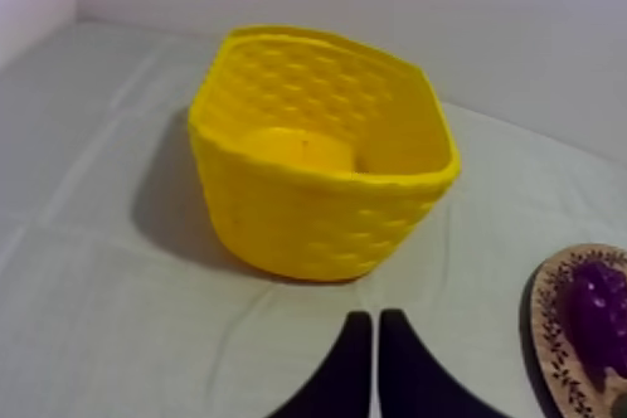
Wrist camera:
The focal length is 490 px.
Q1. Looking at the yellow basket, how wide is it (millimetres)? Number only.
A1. 178

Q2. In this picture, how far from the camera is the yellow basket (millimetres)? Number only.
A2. 502

